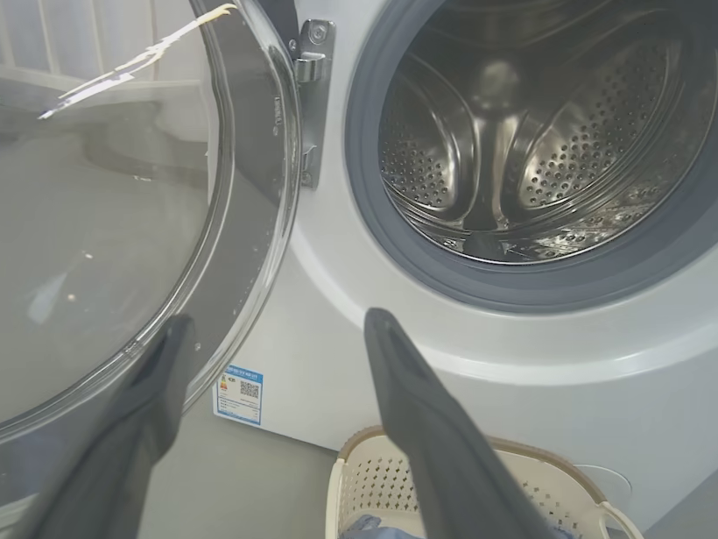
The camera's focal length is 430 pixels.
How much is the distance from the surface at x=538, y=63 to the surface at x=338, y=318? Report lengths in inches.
15.7 inches.
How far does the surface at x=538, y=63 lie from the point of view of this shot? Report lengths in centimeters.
55.1 centimeters.
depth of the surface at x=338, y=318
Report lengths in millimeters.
449 millimeters.
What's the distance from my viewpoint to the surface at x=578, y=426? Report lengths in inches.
19.1 inches.
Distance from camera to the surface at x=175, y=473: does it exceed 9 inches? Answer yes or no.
Yes.
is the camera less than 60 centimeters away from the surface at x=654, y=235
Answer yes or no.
Yes.
